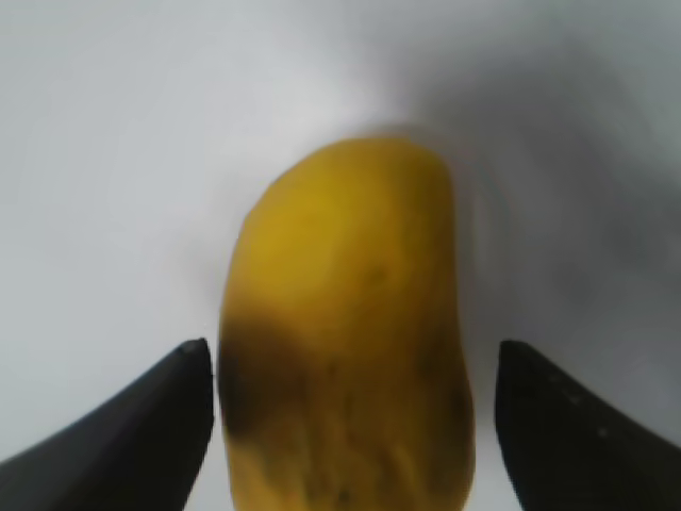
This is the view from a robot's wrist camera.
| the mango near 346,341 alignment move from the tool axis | 0.1 centimetres to the left / 1.7 centimetres up |
